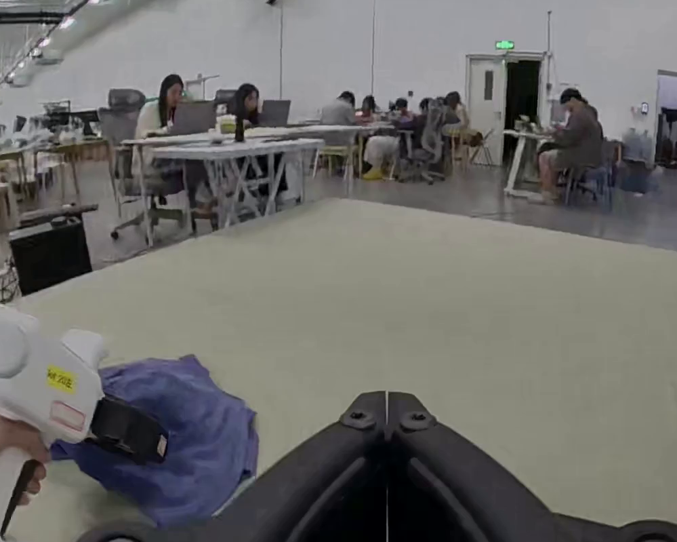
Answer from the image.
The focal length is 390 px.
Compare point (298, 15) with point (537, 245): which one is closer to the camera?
point (537, 245)
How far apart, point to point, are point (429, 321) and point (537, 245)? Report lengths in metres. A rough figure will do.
0.6m
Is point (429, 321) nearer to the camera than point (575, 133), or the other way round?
point (429, 321)
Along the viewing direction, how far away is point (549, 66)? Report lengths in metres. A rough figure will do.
5.3m
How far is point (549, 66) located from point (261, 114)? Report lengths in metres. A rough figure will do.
5.4m
